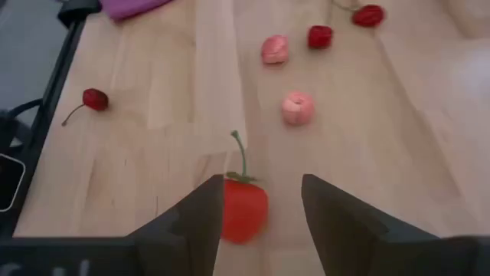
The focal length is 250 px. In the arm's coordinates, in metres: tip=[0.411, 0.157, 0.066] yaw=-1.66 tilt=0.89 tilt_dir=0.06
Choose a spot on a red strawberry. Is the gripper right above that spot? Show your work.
Red strawberry: at (244, 211)
Spot straight below the gripper: (278, 219)
Error right in the picture ≈ -0.019 m
Error up in the picture ≈ -0.001 m
Picture right, in the arm's axes = (cos(yaw), sin(yaw)) = (cos(-1.66), sin(-1.66)) = (-0.089, -0.996)
Picture up, in the arm's axes = (-sin(yaw), cos(yaw)) = (0.996, -0.089)
Move = error right × picture right + error up × picture up = -0.019 × (-0.089, -0.996) + (-0.001) × (0.996, -0.089) = (0.001, 0.019) m
Target = tip + move = (0.411, 0.157) + (0.001, 0.019) = (0.412, 0.176) m
Length of the move = √(0.001² + 0.019²) = 0.019 m
Lined up (within 0.02 m)? 0.019 < 0.02, so yes
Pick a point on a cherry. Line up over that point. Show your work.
Cherry: at (95, 97)
Spot straight below the gripper: (278, 219)
Error right in the picture ≈ -0.163 m
Error up in the picture ≈ 0.111 m
Picture right, in the arm's axes = (cos(yaw), sin(yaw)) = (cos(-1.66), sin(-1.66)) = (-0.089, -0.996)
Picture up, in the arm's axes = (-sin(yaw), cos(yaw)) = (0.996, -0.089)
Move = error right × picture right + error up × picture up = -0.163 × (-0.089, -0.996) + 0.111 × (0.996, -0.089) = (0.125, 0.152) m
Target = tip + move = (0.411, 0.157) + (0.125, 0.152) = (0.536, 0.309) m
Length of the move = √(0.125² + 0.152²) = 0.197 m
Lined up before the move (within 0.02 m)? 0.197 ≥ 0.02, so no
